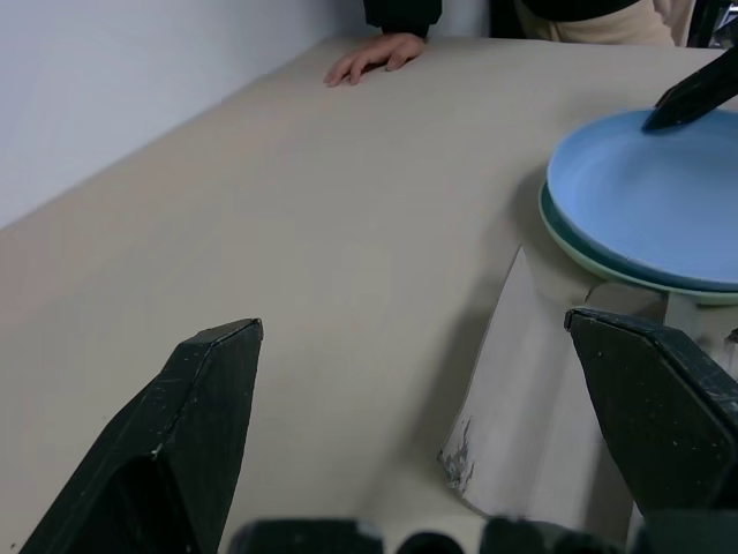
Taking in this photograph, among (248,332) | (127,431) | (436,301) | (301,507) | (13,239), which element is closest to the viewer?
(127,431)

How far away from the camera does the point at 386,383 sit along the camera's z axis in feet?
0.86

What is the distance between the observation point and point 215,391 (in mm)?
75

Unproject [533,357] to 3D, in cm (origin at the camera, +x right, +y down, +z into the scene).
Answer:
(9.1, 4.3, 25.2)

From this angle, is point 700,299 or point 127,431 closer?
point 127,431

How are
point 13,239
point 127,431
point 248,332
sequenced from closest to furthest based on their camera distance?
point 127,431 < point 248,332 < point 13,239

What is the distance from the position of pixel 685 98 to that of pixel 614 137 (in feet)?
0.18

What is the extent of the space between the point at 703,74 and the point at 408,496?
1.243ft

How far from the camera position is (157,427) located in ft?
0.20

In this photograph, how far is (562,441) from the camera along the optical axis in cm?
21.9

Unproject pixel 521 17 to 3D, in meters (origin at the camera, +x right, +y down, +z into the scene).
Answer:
(0.283, -0.488, 0.835)

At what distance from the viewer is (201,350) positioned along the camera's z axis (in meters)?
0.08

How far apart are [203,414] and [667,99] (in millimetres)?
431

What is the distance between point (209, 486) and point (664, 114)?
16.97 inches

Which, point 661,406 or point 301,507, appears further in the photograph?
point 301,507

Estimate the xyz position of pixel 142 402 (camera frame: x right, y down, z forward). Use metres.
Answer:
(-0.034, 0.018, 0.066)

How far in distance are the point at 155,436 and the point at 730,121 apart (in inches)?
17.67

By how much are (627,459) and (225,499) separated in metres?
0.07

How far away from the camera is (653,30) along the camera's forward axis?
0.79 m

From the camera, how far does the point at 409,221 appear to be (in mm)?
379

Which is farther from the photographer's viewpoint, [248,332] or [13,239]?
[13,239]

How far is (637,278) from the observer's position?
27.4cm

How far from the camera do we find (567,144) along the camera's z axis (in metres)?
0.36
